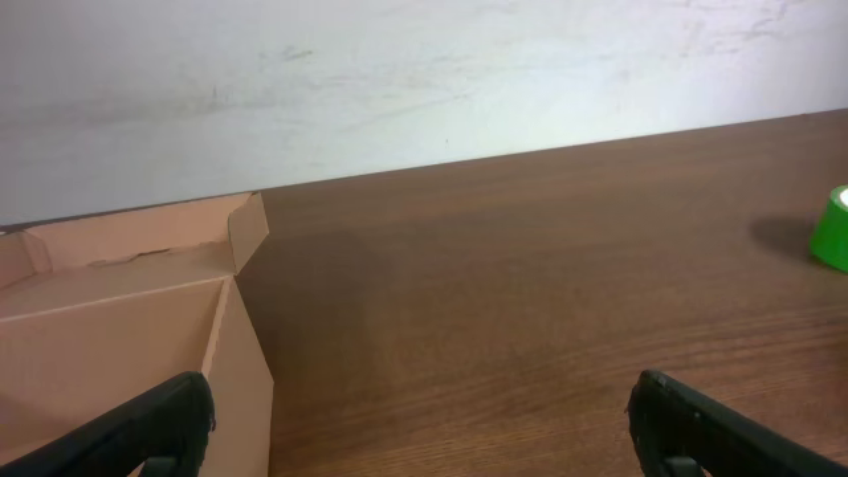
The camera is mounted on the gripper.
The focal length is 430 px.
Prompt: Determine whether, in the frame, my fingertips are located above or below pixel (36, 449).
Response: above

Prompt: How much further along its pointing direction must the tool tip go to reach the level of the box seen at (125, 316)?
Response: 14.0 centimetres

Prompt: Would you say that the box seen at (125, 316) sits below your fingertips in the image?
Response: no

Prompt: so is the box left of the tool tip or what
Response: yes

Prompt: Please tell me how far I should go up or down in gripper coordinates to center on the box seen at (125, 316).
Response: 8.3 centimetres down

